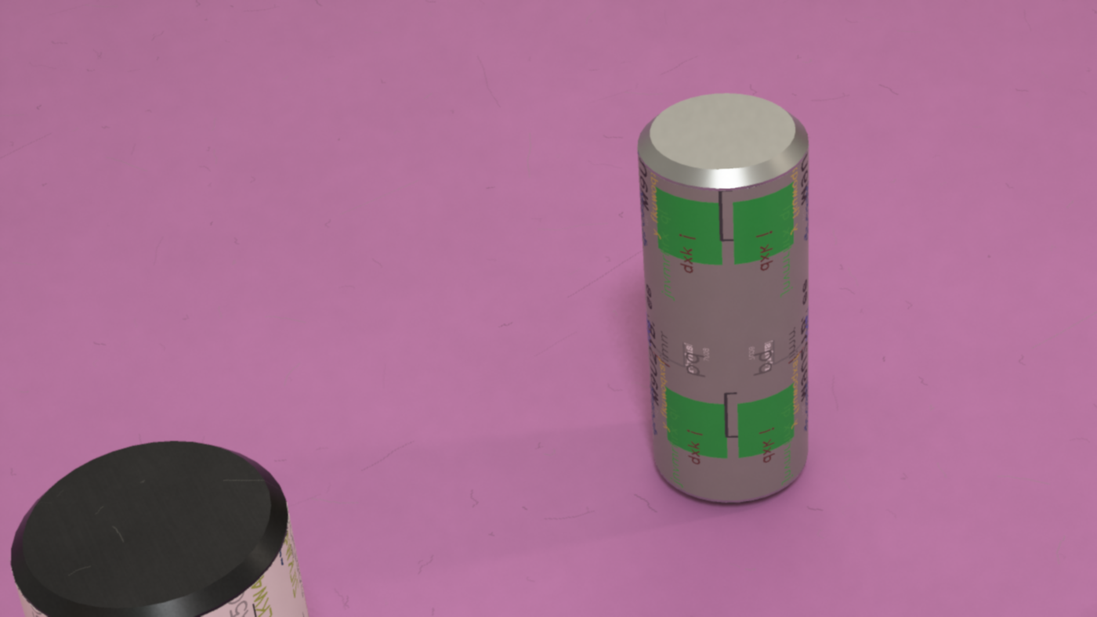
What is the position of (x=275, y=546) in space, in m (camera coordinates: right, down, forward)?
(-0.072, 0.062, 0.556)

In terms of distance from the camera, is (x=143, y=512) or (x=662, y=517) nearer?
(x=143, y=512)

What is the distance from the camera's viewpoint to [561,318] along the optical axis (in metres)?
0.808

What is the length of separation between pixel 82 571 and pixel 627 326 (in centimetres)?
30.0

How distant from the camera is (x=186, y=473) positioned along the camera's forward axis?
57.7 centimetres

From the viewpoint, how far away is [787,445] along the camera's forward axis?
70.5cm

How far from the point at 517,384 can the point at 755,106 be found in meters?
0.163

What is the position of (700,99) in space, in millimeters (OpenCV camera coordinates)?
(48, -66, 671)

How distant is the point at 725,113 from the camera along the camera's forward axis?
663 millimetres

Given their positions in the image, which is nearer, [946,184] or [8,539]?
[8,539]

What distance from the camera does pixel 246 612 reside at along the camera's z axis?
0.549 m

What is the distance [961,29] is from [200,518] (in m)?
0.524

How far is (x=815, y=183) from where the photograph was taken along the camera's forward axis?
0.871 m

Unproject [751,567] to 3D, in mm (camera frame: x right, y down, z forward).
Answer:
(66, 84, 690)

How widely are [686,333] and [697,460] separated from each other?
0.171ft

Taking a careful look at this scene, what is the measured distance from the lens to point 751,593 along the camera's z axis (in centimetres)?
68.1

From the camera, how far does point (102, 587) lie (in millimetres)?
543

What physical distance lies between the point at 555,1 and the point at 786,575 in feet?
1.345

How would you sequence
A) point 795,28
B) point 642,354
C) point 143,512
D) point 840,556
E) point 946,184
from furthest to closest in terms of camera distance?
point 795,28 → point 946,184 → point 642,354 → point 840,556 → point 143,512

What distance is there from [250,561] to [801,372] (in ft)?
0.727

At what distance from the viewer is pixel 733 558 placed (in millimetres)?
694

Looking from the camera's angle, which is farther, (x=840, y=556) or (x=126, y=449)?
(x=840, y=556)

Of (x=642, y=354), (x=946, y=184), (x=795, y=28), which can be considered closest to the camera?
(x=642, y=354)
